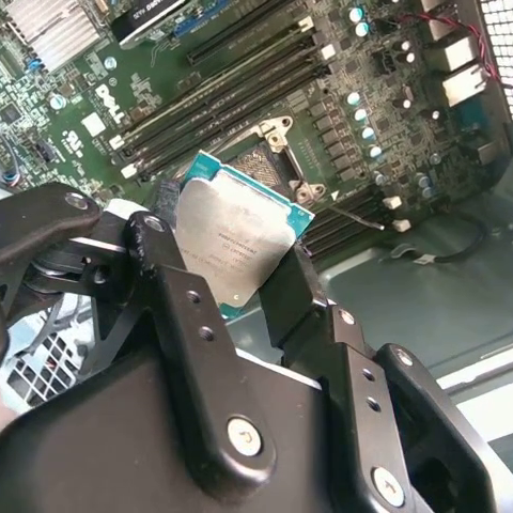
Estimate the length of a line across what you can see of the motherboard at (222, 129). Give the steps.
Physical size ≈ 34.0 cm
Edges: (2, 129), (484, 129)
Size in pixels = 484 - 2 = 482 px
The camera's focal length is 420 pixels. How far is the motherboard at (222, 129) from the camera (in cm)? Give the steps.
Depth = focal length × physical size / size in pixels = 420 × 34.0 / 482 = 29.6 cm
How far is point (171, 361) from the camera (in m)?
0.07
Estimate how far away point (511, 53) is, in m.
0.23
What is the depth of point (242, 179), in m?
0.14
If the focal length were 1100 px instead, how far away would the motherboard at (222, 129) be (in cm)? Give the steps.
Depth = focal length × physical size / size in pixels = 1100 × 34.0 / 482 = 77.6 cm
